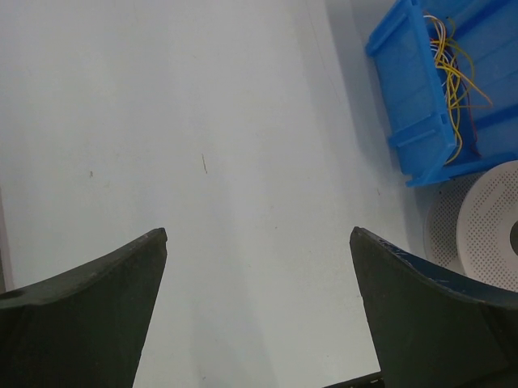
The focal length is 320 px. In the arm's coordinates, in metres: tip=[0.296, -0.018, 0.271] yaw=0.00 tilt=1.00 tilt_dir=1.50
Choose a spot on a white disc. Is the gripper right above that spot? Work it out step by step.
White disc: pixel (488, 217)
Where the gripper would land: (236, 232)
Error right in the picture ≈ 0.307 m
Error up in the picture ≈ 0.017 m
Picture right, in the arm's axes = (cos(yaw), sin(yaw)) = (cos(0.00), sin(0.00)) = (1.000, 0.000)
Picture up, in the arm's axes = (-sin(yaw), cos(yaw)) = (0.000, 1.000)
Move = error right × picture right + error up × picture up = 0.307 × (1.000, 0.000) + 0.017 × (0.000, 1.000) = (0.307, 0.017) m
New position = tip + move = (0.296, -0.018) + (0.307, 0.017) = (0.603, -0.001) m
Length of the move = √(0.307² + 0.017²) = 0.307 m
Lined up (within 0.02 m)? 0.307 ≥ 0.02, so no
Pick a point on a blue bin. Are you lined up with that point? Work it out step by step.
Blue bin: pixel (422, 137)
Where the gripper would land: (236, 232)
Error right in the picture ≈ 0.218 m
Error up in the picture ≈ 0.112 m
Picture right, in the arm's axes = (cos(yaw), sin(yaw)) = (cos(0.00), sin(0.00)) = (1.000, 0.000)
Picture up, in the arm's axes = (-sin(yaw), cos(yaw)) = (0.000, 1.000)
Move = error right × picture right + error up × picture up = 0.218 × (1.000, 0.000) + 0.112 × (0.000, 1.000) = (0.218, 0.112) m
New position = tip + move = (0.296, -0.018) + (0.218, 0.112) = (0.514, 0.094) m
Length of the move = √(0.218² + 0.112²) = 0.245 m
Lined up (within 0.02 m)? 0.245 ≥ 0.02, so no
